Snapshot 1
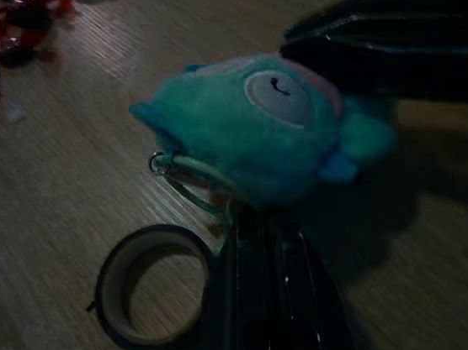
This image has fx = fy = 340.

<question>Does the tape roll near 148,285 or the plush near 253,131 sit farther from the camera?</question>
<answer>The tape roll.</answer>
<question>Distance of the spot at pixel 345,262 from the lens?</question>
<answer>Around 0.125 meters.</answer>
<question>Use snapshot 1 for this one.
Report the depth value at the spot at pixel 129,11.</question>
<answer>Around 0.217 meters.</answer>
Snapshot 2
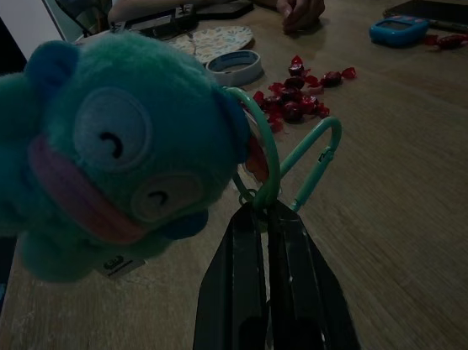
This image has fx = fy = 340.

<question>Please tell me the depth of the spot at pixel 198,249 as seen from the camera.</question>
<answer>Around 0.250 meters.</answer>
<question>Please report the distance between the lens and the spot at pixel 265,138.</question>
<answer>Around 0.098 meters.</answer>
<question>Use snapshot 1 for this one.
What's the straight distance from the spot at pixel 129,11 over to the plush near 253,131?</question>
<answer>Around 0.168 meters.</answer>
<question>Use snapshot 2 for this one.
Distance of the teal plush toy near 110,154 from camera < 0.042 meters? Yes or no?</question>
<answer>No.</answer>
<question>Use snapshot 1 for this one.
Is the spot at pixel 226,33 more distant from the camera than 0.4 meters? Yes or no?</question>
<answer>No.</answer>
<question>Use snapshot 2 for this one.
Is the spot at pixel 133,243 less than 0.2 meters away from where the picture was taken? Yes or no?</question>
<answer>Yes.</answer>
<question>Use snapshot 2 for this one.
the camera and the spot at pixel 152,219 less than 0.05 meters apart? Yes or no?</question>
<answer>No.</answer>
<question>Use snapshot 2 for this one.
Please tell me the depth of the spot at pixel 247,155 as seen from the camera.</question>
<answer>Around 0.103 meters.</answer>
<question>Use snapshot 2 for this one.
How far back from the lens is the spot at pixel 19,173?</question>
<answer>Around 0.095 meters.</answer>
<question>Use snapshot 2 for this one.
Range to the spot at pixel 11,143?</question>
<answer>Around 0.096 meters.</answer>
